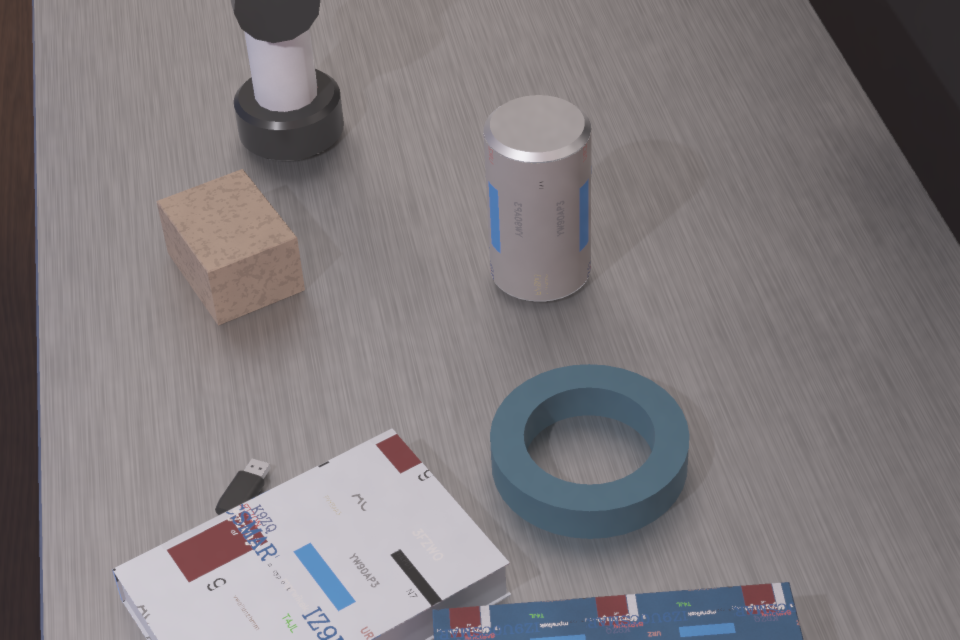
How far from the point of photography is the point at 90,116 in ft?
4.209

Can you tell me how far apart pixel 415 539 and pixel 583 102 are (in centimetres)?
44.7

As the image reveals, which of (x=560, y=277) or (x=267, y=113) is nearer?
(x=560, y=277)

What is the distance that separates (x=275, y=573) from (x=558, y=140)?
0.312 meters

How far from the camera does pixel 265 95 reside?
1214mm

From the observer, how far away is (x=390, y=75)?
130.5 cm

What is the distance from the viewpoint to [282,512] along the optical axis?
37.73 inches

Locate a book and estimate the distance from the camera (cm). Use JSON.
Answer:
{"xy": [321, 559], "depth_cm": 93.3}

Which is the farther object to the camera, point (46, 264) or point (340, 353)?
point (46, 264)

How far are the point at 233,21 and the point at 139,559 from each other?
22.24 inches

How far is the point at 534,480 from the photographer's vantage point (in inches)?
38.32

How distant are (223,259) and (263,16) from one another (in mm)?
177

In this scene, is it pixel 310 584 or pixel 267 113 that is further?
pixel 267 113

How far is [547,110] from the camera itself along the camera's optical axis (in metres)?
1.062

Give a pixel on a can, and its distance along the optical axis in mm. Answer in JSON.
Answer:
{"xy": [538, 197], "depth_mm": 1051}

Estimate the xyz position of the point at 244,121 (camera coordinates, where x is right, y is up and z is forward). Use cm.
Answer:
(-16.7, 14.0, 122.0)

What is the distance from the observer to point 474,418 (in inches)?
41.07

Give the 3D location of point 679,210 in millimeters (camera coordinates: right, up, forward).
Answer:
(136, 75, 1177)

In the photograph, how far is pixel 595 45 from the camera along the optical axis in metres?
1.323
